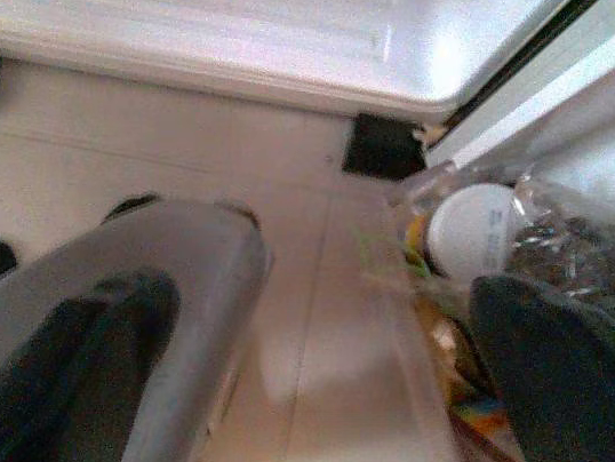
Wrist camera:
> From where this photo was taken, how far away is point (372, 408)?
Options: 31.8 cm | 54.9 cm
54.9 cm
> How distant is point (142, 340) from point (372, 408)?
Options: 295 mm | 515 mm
515 mm
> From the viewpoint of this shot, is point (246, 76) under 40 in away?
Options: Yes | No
Yes
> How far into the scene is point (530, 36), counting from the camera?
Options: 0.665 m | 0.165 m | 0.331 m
0.331 m
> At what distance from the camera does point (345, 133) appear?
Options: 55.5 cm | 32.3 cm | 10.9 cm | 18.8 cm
55.5 cm
